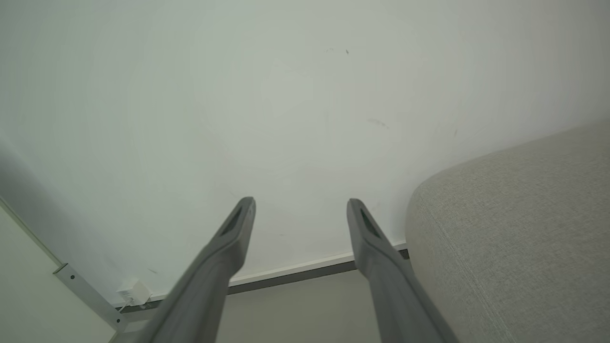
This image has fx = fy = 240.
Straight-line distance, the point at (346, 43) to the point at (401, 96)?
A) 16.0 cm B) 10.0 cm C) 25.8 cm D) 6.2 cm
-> A)
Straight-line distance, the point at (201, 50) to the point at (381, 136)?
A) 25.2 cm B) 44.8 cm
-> B)
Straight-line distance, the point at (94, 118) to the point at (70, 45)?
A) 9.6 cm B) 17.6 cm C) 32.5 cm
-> B)
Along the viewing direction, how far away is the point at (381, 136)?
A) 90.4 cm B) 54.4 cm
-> B)
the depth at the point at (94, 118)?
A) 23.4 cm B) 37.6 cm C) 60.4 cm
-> C)
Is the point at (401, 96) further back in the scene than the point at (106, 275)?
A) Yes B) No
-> B)
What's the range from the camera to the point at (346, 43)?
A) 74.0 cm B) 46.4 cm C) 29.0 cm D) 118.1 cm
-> B)
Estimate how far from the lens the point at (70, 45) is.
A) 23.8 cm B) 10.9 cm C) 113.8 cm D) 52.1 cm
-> D)
